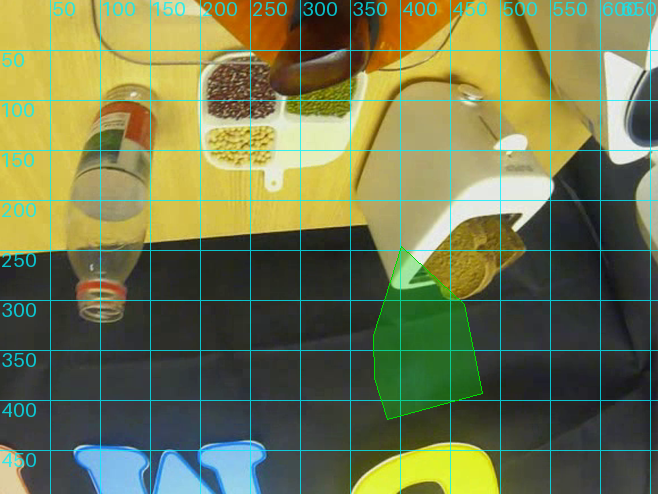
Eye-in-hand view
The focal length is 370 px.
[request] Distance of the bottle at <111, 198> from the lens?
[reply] About 20.9cm from the camera.
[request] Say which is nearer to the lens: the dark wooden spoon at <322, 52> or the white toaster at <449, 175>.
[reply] Looks like the dark wooden spoon.
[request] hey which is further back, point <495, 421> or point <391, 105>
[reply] Point <495, 421>, I'd say.
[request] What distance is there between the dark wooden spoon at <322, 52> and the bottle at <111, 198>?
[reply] Roughly 18.9cm.
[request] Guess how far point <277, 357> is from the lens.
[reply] 56.7cm, roughly.
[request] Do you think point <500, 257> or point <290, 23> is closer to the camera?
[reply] Point <290, 23> is the nearer one.
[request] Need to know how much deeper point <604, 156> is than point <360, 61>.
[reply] My estimate is 57.3cm.
